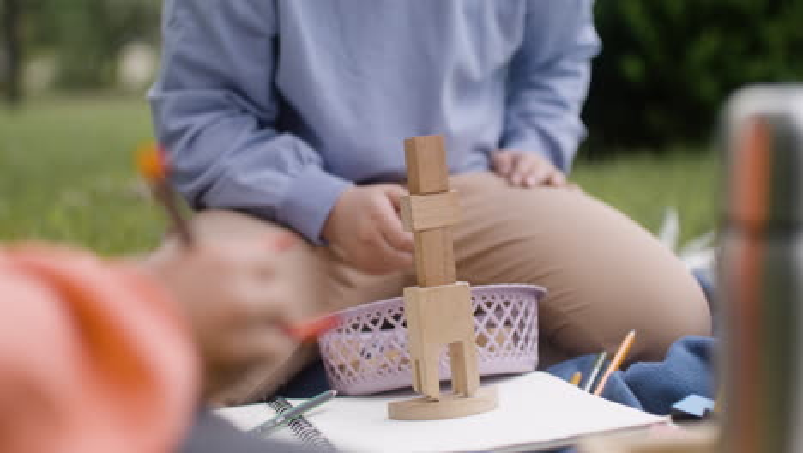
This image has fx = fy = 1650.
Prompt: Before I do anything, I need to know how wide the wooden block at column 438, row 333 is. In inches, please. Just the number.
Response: 2.1

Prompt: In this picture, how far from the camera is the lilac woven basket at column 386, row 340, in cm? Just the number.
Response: 154.0

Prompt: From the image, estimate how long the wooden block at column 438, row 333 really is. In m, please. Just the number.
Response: 0.091

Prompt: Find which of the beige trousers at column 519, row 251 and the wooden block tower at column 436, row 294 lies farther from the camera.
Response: beige trousers

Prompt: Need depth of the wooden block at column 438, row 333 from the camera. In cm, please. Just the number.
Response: 137.4

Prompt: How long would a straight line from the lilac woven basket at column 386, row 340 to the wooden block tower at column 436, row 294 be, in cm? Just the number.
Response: 19.0

